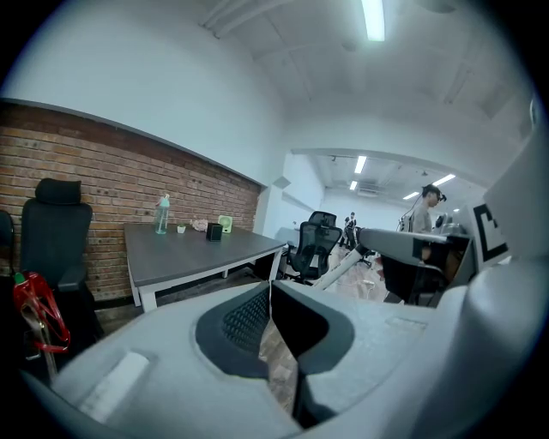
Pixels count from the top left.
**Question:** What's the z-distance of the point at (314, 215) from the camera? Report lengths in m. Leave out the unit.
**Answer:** 1.5

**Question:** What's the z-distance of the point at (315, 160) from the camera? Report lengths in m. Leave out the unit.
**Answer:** 4.1

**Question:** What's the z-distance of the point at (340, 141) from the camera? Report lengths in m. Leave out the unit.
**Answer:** 1.6

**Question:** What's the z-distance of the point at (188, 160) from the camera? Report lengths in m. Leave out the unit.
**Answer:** 1.0

